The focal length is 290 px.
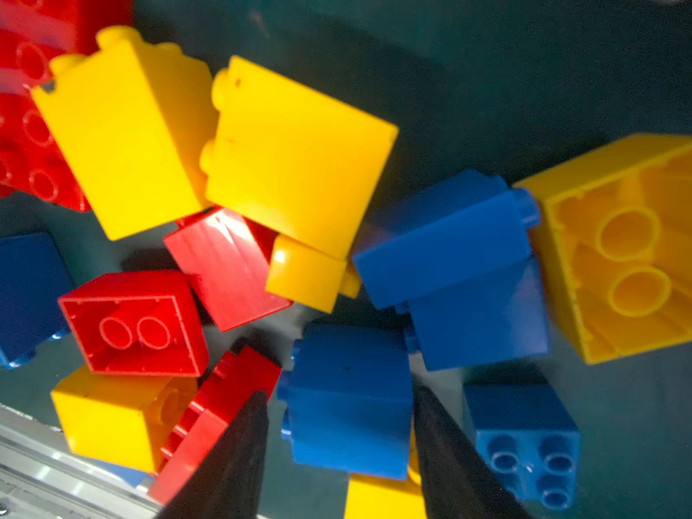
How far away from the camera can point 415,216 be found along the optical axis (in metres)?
0.08

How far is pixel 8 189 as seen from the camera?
102 mm

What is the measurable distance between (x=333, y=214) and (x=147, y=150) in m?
0.05

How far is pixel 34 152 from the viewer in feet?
0.28

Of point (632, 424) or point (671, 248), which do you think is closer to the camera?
point (671, 248)

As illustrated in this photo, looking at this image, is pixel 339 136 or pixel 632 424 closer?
pixel 339 136

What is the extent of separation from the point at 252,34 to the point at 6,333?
13.5 centimetres

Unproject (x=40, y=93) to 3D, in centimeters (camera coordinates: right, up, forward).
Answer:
(-7.6, 3.8, 6.6)

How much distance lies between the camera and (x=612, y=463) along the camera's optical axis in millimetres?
131

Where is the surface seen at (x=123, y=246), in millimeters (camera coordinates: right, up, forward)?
(-93, 5, 117)

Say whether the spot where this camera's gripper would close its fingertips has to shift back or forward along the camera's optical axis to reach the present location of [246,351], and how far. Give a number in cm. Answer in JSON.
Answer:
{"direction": "forward", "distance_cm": 2.7}

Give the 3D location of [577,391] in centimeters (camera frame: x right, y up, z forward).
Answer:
(8.9, -4.7, 12.0)

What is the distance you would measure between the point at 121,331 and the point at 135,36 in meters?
0.09

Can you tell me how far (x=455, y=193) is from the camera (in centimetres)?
7.9

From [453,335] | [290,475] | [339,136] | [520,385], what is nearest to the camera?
[339,136]

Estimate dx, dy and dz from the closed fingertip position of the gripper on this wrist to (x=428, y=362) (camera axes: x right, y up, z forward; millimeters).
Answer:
(33, 13, 4)

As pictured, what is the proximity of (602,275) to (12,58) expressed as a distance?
172mm

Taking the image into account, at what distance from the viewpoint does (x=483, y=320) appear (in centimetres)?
9.4

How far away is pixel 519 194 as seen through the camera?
69 millimetres

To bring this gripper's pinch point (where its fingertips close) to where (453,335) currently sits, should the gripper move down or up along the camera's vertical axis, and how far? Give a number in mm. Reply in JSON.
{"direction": "up", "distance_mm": 22}

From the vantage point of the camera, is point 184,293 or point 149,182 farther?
point 184,293

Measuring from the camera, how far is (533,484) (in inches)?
4.39

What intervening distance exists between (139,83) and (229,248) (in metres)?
0.05

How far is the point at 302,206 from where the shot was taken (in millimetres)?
70

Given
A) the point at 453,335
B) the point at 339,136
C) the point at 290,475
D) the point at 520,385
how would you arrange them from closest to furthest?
the point at 339,136 → the point at 453,335 → the point at 520,385 → the point at 290,475

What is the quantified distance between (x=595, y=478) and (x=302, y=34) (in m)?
0.20

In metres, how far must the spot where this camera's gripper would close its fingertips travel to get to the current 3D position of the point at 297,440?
0.02
